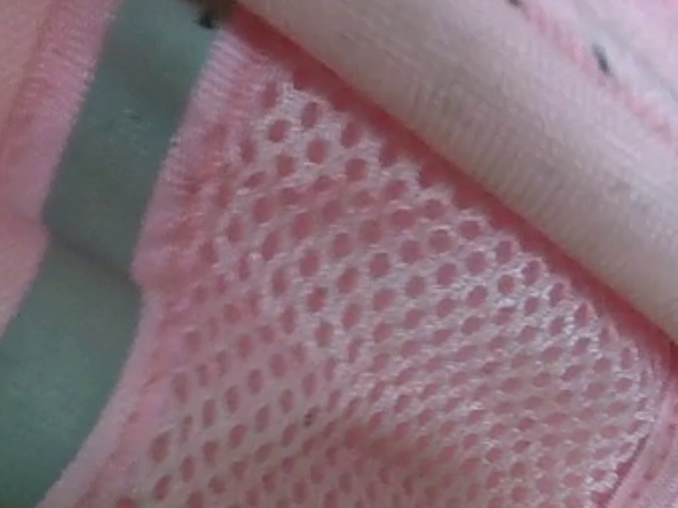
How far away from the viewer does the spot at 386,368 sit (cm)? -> 9 cm
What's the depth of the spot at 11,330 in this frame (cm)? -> 7 cm
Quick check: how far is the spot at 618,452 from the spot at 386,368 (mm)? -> 33 mm
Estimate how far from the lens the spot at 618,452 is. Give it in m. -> 0.10 m
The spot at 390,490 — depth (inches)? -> 4 in
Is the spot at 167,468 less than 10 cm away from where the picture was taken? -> yes
